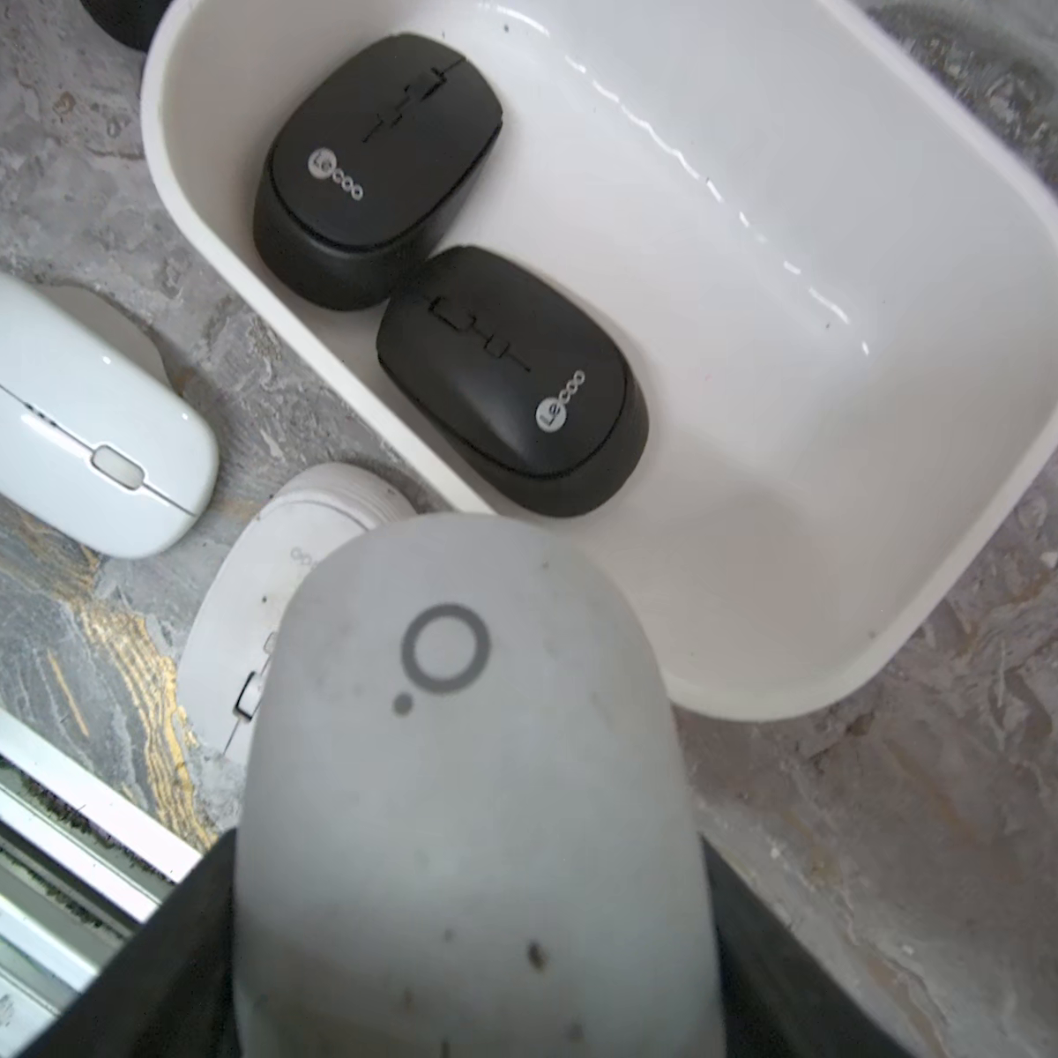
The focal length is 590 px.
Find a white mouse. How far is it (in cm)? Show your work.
Position in the image: (39, 391)
Endpoints: (6, 496), (131, 324)
Size in pixels = √((131 - 6)² + (496 - 324)²) = 213 px
Actual size ≈ 6.9 cm
Distance = focal length · actual size / size in pixels = 590 · 6.9 / 213 = 19.1 cm
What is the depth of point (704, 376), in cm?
22.1
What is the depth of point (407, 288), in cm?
20.0
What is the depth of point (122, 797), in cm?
20.8
